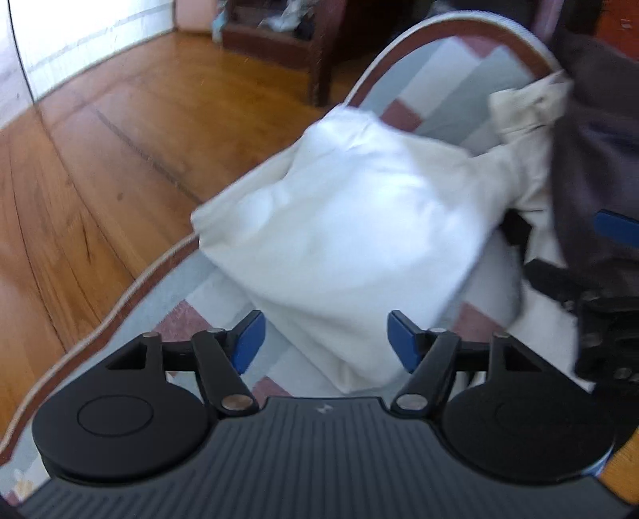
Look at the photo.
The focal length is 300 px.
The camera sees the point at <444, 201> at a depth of 12.0 in.
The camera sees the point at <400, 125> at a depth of 15.9 in.
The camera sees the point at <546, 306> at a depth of 9.8 in.
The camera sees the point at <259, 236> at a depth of 11.0 in.
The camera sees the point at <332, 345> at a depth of 9.9 in.
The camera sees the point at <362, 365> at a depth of 9.4 in.
